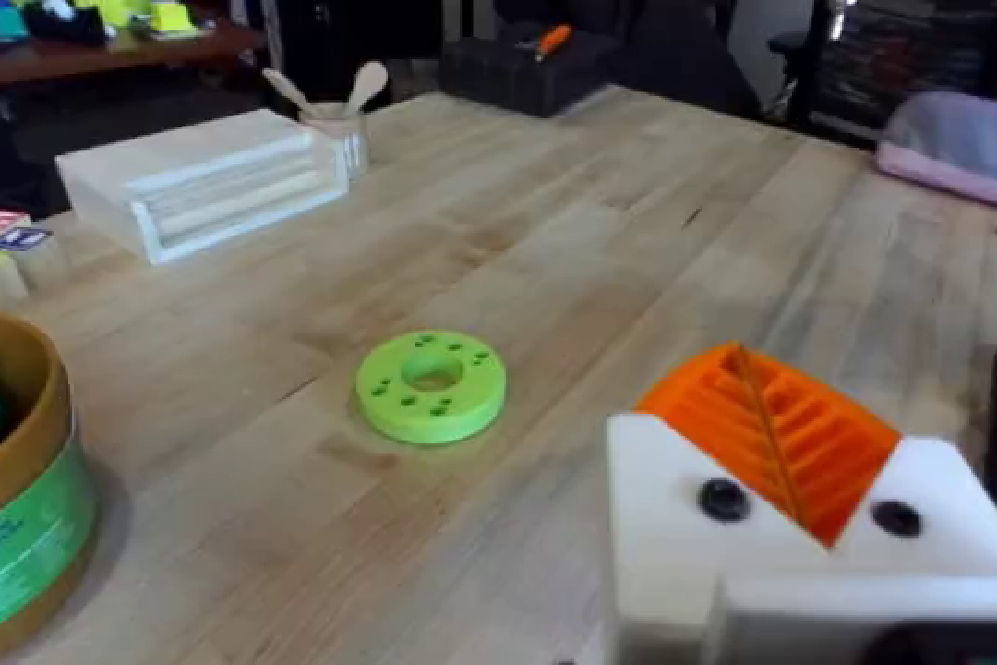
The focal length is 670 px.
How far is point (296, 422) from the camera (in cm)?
39.2
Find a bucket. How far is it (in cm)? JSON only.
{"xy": [43, 499], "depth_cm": 25.4}
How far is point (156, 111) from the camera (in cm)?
283.4
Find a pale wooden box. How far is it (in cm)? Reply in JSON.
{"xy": [191, 185], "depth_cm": 53.0}
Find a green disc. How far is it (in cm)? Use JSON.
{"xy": [432, 379], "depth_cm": 42.1}
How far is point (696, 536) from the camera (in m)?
0.106
